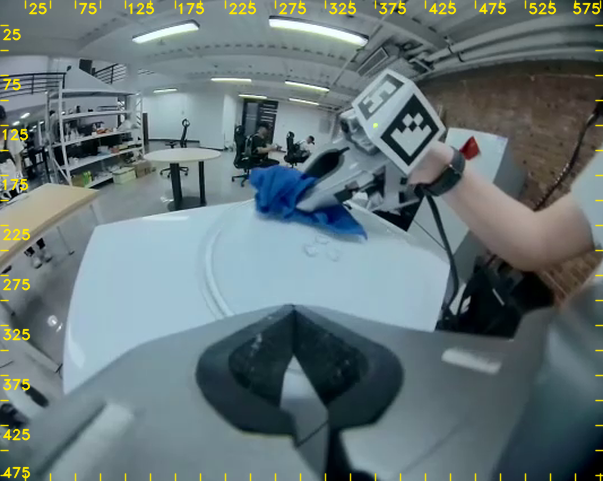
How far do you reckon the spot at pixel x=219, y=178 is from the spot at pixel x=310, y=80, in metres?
3.78 meters
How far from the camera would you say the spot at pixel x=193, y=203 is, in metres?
2.03 meters
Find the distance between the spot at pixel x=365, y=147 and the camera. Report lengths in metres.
0.16 meters
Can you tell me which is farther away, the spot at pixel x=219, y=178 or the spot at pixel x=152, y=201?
The spot at pixel x=219, y=178
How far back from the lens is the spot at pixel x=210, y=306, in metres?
0.12 meters
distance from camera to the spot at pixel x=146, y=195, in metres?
2.00 meters
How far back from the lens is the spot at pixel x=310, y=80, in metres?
3.51 meters
